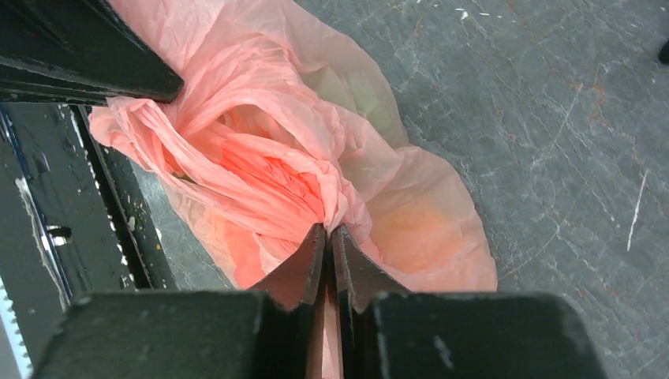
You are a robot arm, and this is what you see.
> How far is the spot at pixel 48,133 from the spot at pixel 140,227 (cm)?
12.3 cm.
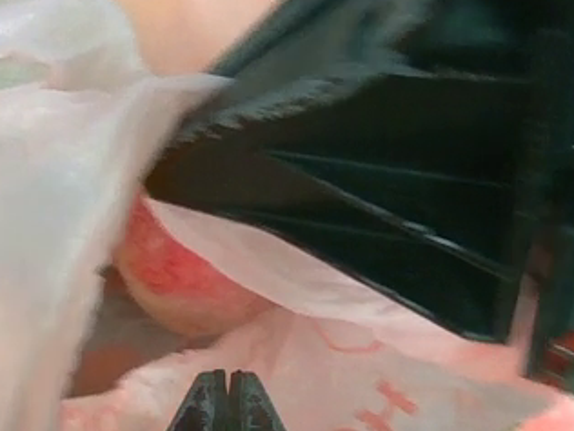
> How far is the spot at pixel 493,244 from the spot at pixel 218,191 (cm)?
5.4 cm.
